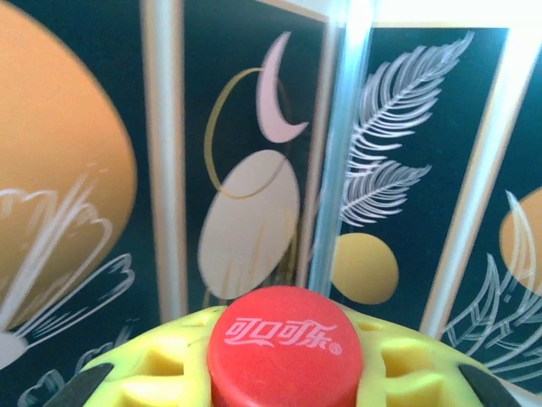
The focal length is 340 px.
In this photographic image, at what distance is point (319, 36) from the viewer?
21.63 inches

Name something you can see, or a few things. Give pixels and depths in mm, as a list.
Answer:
- red-capped bottle (285, 340): 72 mm

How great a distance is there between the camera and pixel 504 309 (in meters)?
0.610

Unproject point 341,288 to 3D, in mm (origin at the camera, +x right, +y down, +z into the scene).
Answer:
(176, 202, 812)

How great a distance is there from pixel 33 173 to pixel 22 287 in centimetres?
10.0

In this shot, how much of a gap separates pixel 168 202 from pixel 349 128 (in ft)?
1.396

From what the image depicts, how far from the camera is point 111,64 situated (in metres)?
0.291

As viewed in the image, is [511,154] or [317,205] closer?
[511,154]

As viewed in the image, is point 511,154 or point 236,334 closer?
point 236,334

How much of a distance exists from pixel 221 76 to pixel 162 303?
29.2 cm

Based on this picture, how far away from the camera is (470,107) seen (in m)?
0.557

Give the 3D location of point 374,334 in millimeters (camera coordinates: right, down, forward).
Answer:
(24, 30, 76)

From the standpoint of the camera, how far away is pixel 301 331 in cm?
7.5

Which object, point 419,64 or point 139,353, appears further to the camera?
point 419,64

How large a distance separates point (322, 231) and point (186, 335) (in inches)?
27.63

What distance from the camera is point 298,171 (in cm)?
61.8

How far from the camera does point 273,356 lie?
0.069 metres

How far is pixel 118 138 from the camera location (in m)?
0.316
